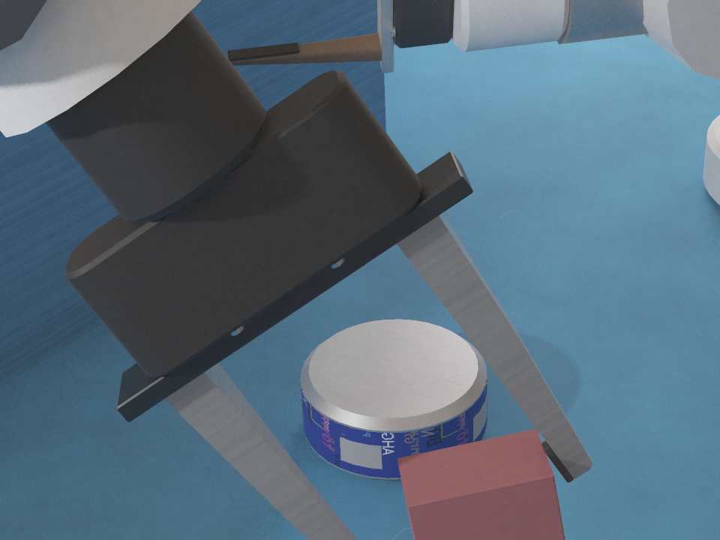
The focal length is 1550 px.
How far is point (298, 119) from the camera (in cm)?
40.7
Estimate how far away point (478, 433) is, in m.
0.70
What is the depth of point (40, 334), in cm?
77.2
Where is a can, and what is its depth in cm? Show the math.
Location: (391, 395)
Endpoints: (301, 400), (487, 400)
Size in the image = 487 - 301 = 186 px
Real size ≈ 8.3 cm
Distance from the camera = focal length × real size / size in the image = 1550 × 8.3 / 186 = 69.2 cm
